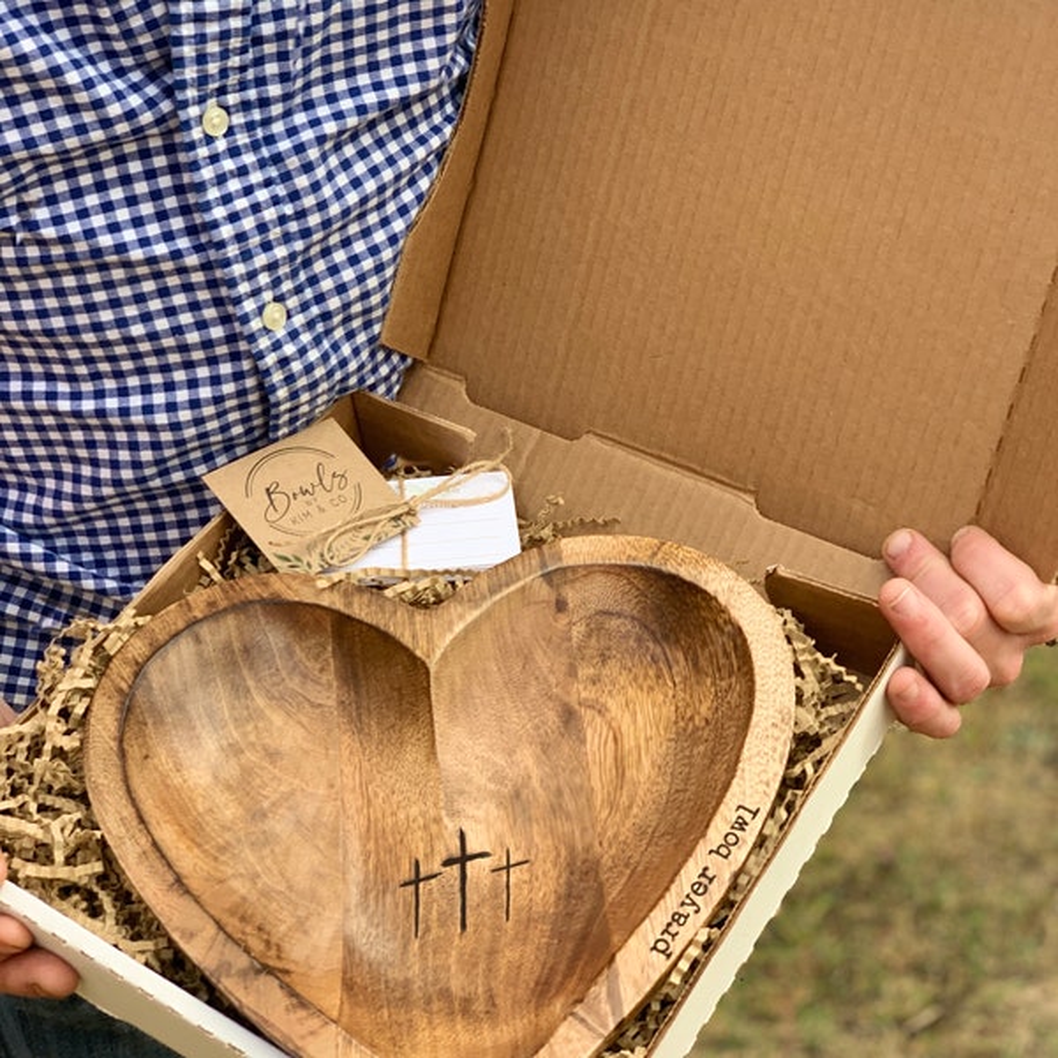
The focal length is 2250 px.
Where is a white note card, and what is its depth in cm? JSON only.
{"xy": [452, 528], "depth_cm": 84.8}
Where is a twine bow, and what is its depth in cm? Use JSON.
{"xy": [392, 519], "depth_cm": 84.5}
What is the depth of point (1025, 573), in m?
0.812
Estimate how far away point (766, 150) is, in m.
0.836
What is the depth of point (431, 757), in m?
0.769
